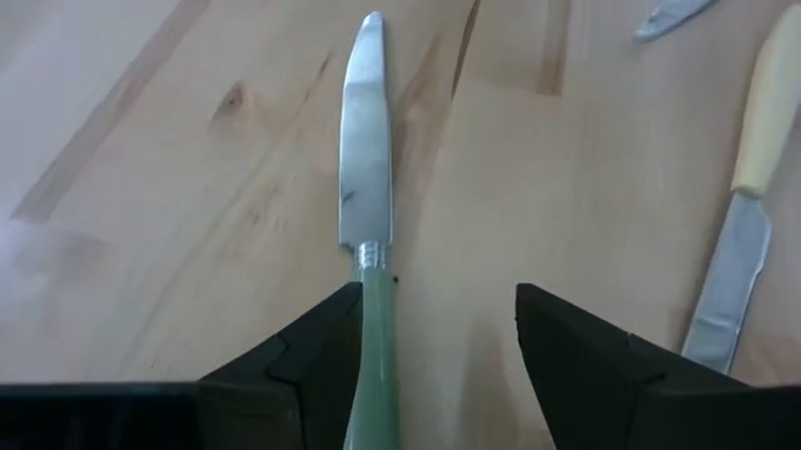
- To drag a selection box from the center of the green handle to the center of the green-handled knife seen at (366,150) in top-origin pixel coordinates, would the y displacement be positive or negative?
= negative
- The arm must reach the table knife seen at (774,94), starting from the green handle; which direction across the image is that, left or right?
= right
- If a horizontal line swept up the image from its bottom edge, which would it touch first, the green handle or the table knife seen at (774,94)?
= the green handle
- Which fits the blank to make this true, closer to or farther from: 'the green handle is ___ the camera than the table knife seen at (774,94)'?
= closer to
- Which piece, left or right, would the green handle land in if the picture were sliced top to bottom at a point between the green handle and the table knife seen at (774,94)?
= left
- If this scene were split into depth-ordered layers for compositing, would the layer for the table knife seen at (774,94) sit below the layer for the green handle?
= yes
